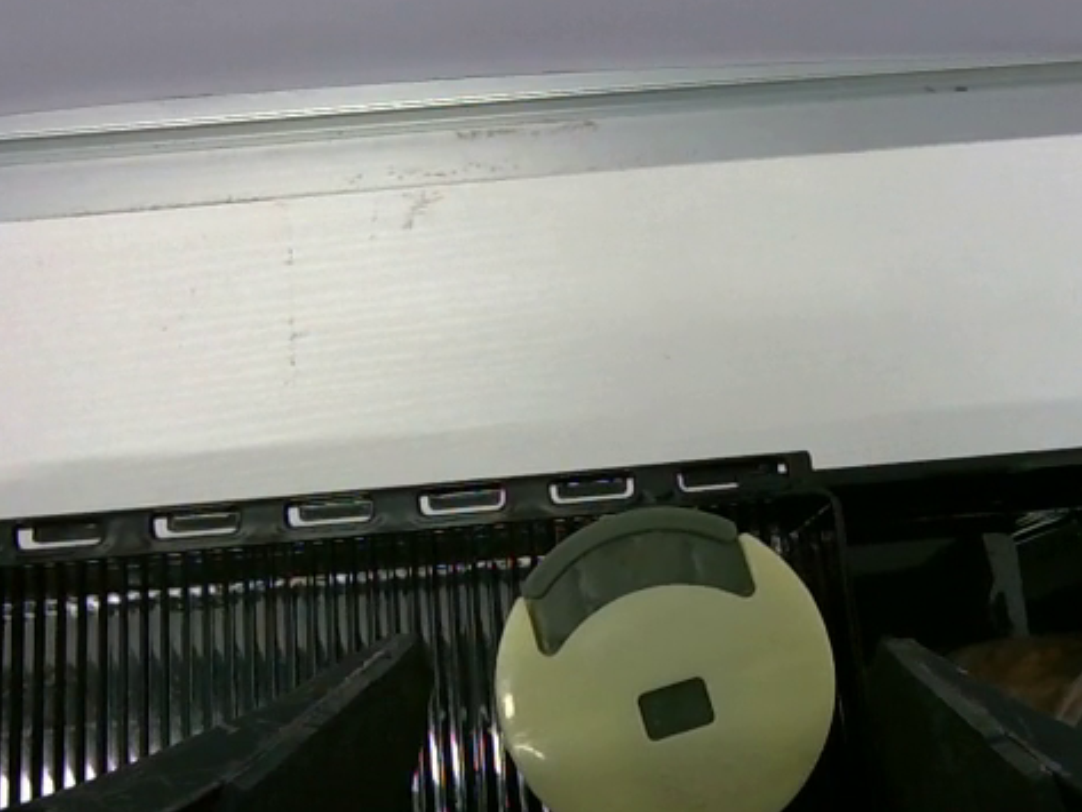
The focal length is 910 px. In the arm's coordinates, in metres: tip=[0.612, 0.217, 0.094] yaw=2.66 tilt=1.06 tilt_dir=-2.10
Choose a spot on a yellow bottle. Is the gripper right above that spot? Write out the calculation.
Yellow bottle: at (664, 712)
Where the gripper would land: (644, 655)
Error right in the picture ≈ 0.001 m
Error up in the picture ≈ -0.010 m
Picture right, in the arm's axes = (cos(yaw), sin(yaw)) = (cos(2.66), sin(2.66)) = (-0.886, 0.463)
Picture up, in the arm's axes = (-sin(yaw), cos(yaw)) = (-0.463, -0.886)
Move = error right × picture right + error up × picture up = 0.001 × (-0.886, 0.463) + (-0.010) × (-0.463, -0.886) = (0.004, 0.009) m
New position = tip + move = (0.612, 0.217) + (0.004, 0.009) = (0.616, 0.226) m
Length of the move = √(0.004² + 0.009²) = 0.010 m
Lined up (within 0.02 m)? 0.010 < 0.02, so yes
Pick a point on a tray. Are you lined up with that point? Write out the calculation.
Tray: at (152, 637)
Where the gripper would land: (644, 655)
Error right in the picture ≈ -0.116 m
Error up in the picture ≈ 0.009 m
Picture right, in the arm's axes = (cos(yaw), sin(yaw)) = (cos(2.66), sin(2.66)) = (-0.886, 0.463)
Picture up, in the arm's axes = (-sin(yaw), cos(yaw)) = (-0.463, -0.886)
Move = error right × picture right + error up × picture up = -0.116 × (-0.886, 0.463) + 0.009 × (-0.463, -0.886) = (0.099, -0.062) m
New position = tip + move = (0.612, 0.217) + (0.099, -0.062) = (0.711, 0.155) m
Length of the move = √(0.099² + (-0.062)²) = 0.117 m
Lined up (within 0.02 m)? 0.117 ≥ 0.02, so no
